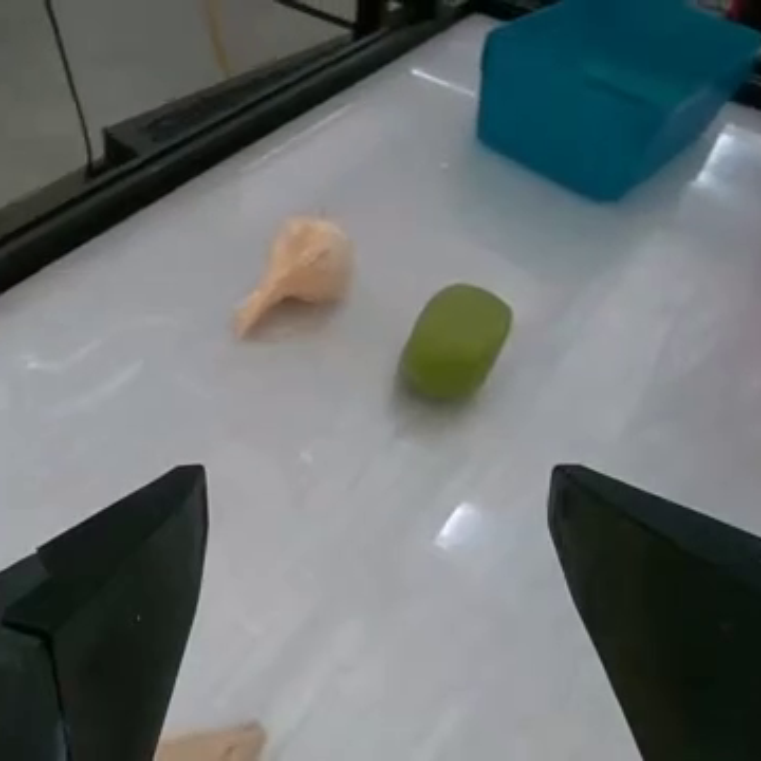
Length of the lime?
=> 5.7 cm.
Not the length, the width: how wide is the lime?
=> 3.7 cm.
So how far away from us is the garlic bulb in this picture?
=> 32.3 cm.
